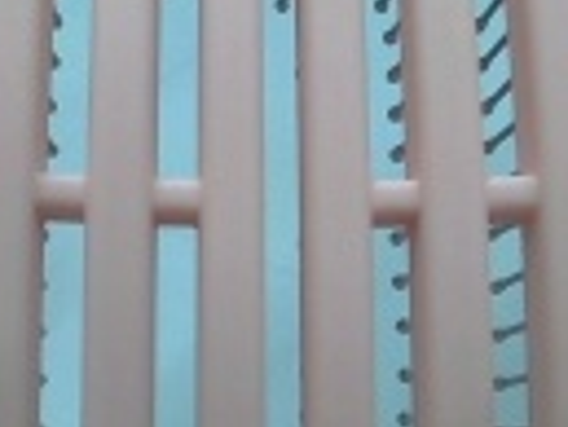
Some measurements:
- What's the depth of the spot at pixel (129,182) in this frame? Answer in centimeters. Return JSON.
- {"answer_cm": 7.5}
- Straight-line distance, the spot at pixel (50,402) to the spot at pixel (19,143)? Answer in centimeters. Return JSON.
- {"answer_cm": 21.5}
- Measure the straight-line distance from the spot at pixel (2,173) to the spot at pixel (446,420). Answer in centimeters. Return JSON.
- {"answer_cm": 3.9}
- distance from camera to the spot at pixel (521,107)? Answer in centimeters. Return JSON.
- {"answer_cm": 8.0}
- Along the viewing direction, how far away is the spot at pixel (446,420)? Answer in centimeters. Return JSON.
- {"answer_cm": 7.4}
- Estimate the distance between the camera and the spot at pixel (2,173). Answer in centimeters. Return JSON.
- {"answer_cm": 7.2}
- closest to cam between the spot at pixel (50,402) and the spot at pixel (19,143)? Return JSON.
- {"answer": "spot at pixel (19,143)"}
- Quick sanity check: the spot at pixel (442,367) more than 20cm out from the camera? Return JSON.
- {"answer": false}
